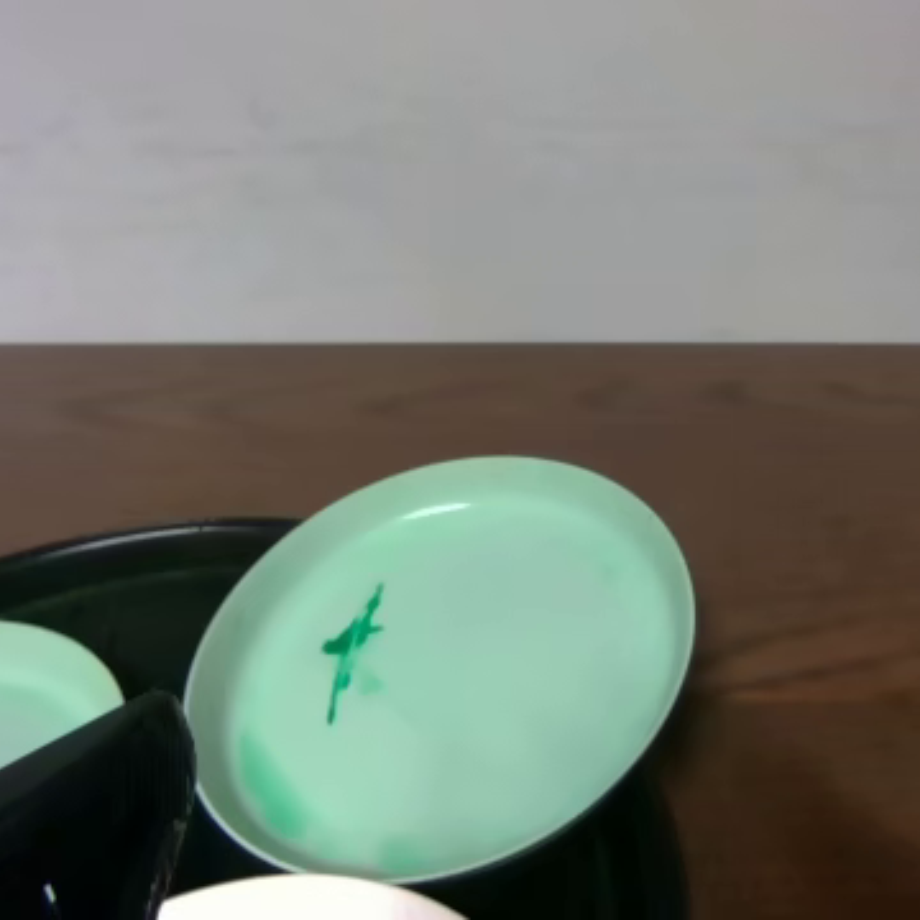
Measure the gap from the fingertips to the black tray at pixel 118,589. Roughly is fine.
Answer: 0.34 m
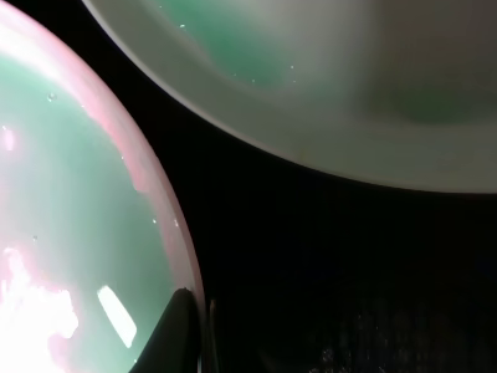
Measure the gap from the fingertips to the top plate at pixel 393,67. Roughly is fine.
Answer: 0.07 m
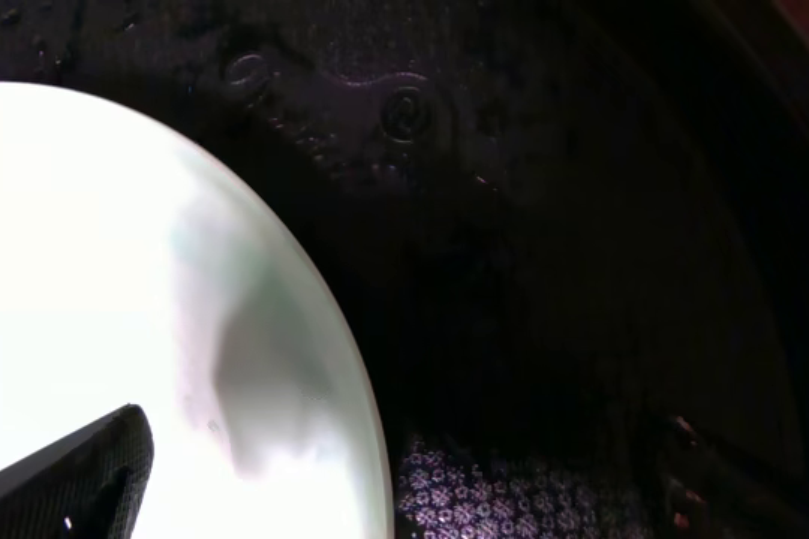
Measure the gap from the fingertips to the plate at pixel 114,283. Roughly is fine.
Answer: 0.07 m
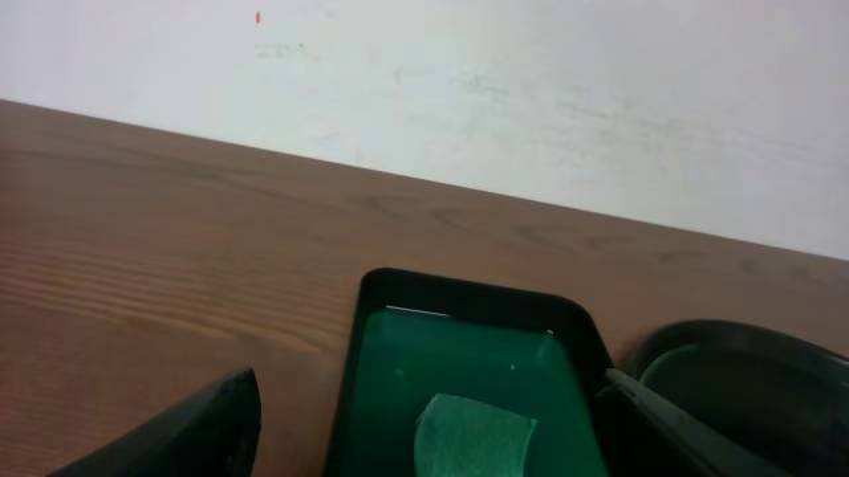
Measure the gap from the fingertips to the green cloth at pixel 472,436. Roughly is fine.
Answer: 0.17 m
